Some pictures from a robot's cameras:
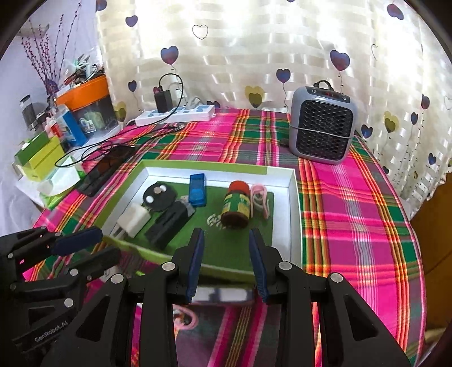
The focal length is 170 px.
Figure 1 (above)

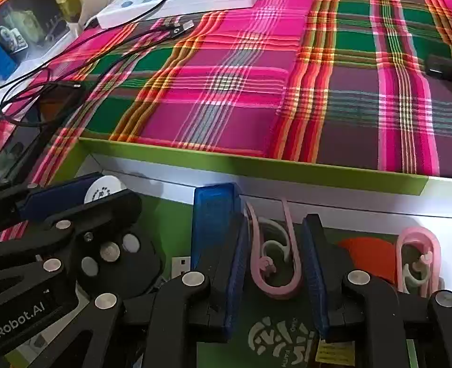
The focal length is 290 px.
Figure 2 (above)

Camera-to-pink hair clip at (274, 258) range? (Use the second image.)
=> Approximately 137 millimeters
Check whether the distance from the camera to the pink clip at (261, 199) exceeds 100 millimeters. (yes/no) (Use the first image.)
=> Yes
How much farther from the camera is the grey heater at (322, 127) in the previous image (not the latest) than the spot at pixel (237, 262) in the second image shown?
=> 146 millimeters
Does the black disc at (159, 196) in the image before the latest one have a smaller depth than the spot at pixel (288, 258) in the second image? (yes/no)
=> No
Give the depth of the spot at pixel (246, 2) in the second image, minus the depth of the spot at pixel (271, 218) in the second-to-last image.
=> 81 millimeters
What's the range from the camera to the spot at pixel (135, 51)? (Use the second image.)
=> Approximately 294 millimeters
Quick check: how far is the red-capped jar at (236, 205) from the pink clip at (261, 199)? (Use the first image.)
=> Approximately 42 millimeters
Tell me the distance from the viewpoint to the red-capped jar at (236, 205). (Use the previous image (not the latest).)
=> Approximately 189 millimeters
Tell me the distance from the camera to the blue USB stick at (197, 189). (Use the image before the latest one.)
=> Approximately 233 millimeters
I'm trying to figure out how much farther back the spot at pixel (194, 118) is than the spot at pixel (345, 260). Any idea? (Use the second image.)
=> Approximately 121 millimeters
